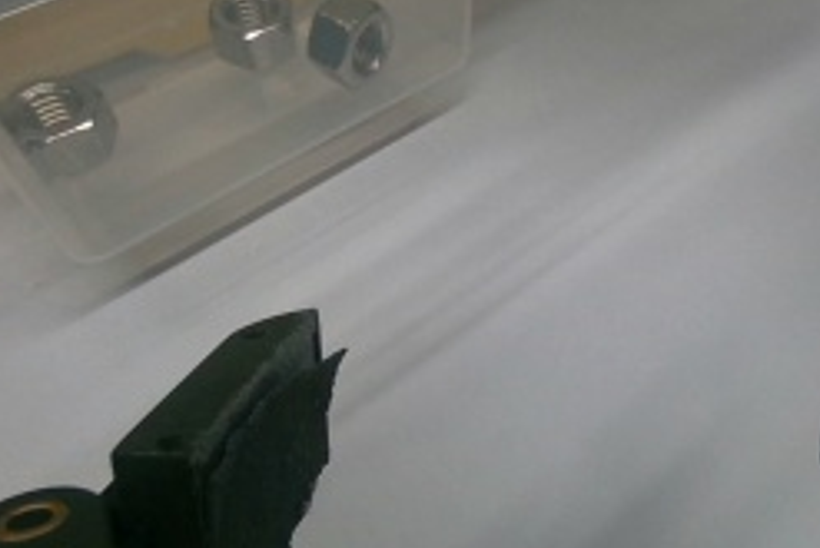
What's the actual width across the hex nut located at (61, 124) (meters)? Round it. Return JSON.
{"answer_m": 0.02}
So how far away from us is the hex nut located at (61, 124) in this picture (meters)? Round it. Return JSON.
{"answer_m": 0.14}
